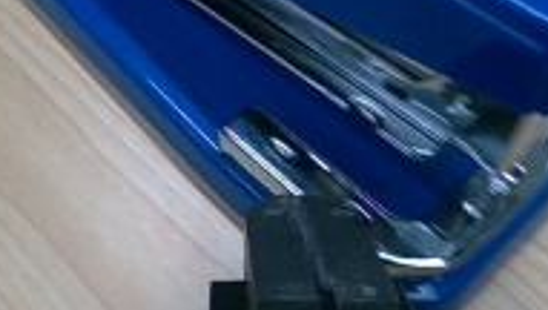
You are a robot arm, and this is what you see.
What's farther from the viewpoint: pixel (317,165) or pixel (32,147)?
pixel (32,147)

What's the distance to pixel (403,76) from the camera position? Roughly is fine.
about 112 millimetres

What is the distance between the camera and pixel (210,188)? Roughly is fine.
about 125 millimetres

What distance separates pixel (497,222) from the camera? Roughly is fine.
about 108 millimetres

